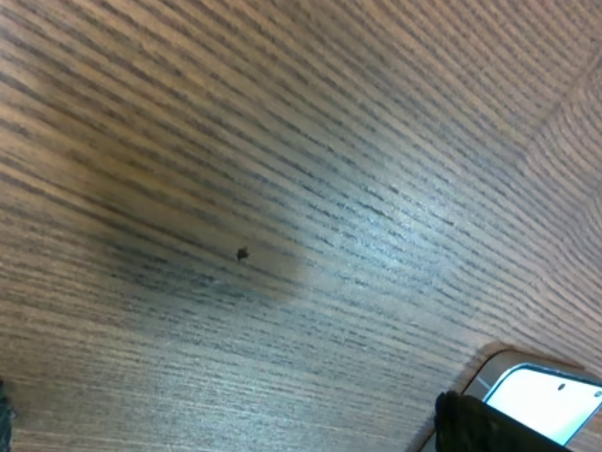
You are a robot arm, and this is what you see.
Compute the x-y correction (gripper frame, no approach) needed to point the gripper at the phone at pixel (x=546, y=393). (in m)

The gripper should go 0.112 m to the right and 0.044 m down.

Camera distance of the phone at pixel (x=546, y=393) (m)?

Close to 0.162 m.

